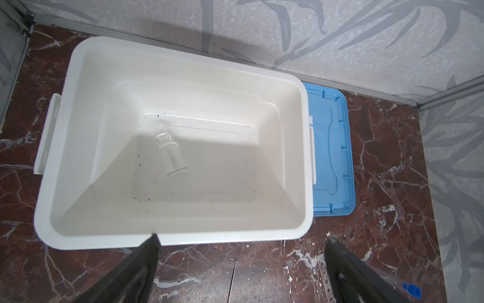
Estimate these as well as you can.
If one arm comes in from the left edge of the photo and another from the right, which arm is nearer to the blue lid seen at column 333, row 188, left or right? Format: JSON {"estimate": "right"}
Would shifting the gripper to the left, as the camera sees it, shrink its sideways misalignment with the blue lid? Format: JSON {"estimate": "no"}
